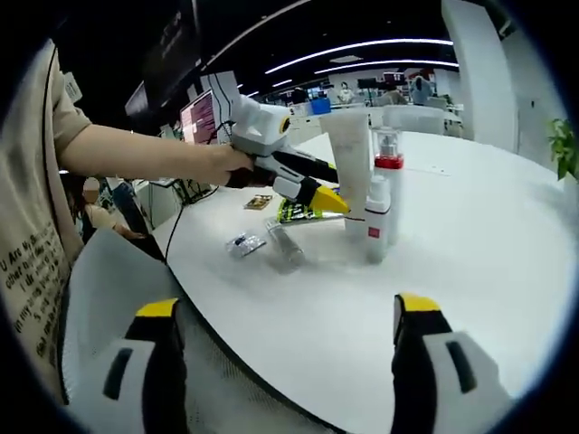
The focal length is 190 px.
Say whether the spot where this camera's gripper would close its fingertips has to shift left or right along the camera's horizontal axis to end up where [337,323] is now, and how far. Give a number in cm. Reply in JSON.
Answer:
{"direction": "right", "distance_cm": 4.4}

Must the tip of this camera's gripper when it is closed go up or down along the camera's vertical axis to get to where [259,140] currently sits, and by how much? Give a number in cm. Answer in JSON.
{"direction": "up", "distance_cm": 14.8}

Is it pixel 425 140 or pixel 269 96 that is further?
pixel 269 96

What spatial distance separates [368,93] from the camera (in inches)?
155.93

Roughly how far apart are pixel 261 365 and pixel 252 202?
397mm

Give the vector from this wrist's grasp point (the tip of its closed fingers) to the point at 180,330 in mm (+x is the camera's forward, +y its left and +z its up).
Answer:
(-50, 70, -7)

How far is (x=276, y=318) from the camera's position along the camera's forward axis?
205 millimetres

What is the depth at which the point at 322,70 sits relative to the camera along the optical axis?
14.092 feet

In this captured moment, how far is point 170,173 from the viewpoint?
226 mm

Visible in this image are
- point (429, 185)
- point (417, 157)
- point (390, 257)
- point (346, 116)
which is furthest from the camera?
point (417, 157)

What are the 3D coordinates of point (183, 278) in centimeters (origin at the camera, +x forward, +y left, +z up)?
(30.0, 19.4, -11.6)

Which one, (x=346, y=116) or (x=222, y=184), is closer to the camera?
(x=346, y=116)

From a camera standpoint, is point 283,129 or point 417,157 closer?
point 283,129

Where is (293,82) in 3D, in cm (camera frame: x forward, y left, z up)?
(454.5, -16.7, 389.0)

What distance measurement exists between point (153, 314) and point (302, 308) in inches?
6.81

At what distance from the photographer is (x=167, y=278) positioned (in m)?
0.304

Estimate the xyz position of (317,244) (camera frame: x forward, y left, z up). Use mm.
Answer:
(302, -47, -46)

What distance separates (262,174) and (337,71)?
19.506 ft

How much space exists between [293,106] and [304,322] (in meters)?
3.240

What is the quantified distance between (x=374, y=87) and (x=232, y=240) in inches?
210.04

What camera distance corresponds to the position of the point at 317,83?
4.544 meters

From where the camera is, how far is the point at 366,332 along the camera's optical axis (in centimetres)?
16.1

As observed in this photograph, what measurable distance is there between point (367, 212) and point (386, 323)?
0.130 metres

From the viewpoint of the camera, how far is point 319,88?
461.8 cm

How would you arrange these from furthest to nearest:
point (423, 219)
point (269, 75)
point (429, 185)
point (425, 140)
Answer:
point (269, 75) > point (425, 140) > point (429, 185) > point (423, 219)

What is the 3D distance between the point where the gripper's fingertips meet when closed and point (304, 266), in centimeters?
14.3

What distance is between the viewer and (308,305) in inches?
8.35
